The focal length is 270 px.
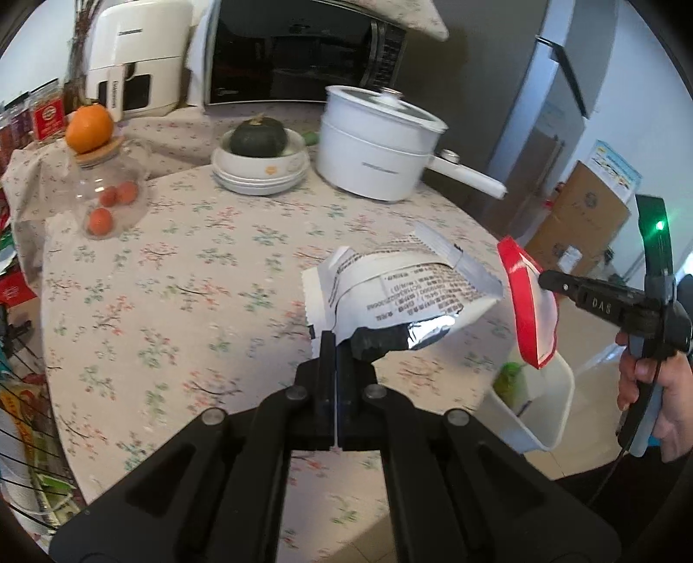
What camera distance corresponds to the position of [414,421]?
0.211 feet

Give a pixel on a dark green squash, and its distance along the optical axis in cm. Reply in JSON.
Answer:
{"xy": [257, 138], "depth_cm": 36.6}

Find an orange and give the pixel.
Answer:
(90, 129)

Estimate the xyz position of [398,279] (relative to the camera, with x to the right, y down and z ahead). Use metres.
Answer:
(0.030, 0.003, 0.124)

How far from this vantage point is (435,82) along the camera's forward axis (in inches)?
23.63

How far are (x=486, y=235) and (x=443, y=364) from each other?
369 mm

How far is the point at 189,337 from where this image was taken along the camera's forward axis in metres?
0.234

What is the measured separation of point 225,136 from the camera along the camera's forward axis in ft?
1.267

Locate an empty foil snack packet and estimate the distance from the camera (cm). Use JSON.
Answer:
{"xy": [403, 294], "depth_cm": 11.8}

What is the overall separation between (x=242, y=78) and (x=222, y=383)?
19.71 inches

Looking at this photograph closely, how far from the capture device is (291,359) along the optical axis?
0.249 m

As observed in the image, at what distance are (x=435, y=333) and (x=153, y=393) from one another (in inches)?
9.43

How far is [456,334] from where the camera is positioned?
1.021ft

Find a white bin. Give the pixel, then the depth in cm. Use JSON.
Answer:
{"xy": [537, 411], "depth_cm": 39.8}

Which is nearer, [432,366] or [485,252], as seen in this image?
[432,366]

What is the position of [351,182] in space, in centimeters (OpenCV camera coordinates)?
(2.8, -16.1, 45.3)

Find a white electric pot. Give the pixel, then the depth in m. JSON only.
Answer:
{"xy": [372, 160], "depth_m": 0.413}

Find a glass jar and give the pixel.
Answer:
(108, 194)

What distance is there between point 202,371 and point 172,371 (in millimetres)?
32

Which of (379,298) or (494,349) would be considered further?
(494,349)

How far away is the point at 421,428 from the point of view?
0.061 meters

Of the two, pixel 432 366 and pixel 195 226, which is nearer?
pixel 432 366

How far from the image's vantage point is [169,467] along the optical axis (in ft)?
0.146
